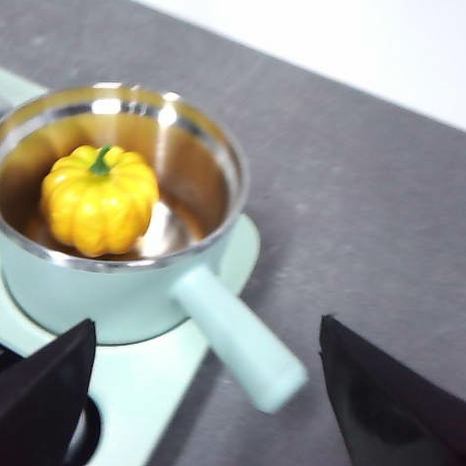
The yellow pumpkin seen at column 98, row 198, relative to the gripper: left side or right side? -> Left
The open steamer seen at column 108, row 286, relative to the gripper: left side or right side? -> Left
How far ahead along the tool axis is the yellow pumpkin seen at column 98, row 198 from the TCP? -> 18 cm
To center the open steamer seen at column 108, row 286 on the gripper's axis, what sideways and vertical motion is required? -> 5 cm to the left and 4 cm down
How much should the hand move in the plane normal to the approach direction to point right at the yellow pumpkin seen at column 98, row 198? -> 7 cm to the left and 2 cm down
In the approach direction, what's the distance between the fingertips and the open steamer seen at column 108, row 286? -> 10 cm
